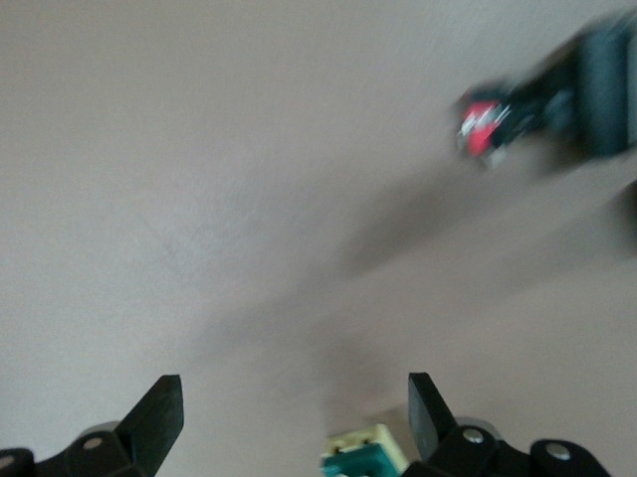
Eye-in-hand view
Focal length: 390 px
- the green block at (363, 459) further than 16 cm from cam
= Yes.
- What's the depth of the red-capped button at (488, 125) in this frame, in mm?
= 167
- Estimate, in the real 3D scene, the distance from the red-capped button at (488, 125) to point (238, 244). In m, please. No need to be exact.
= 0.15
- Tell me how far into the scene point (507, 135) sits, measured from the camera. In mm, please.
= 165
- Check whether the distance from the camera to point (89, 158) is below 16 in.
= Yes.
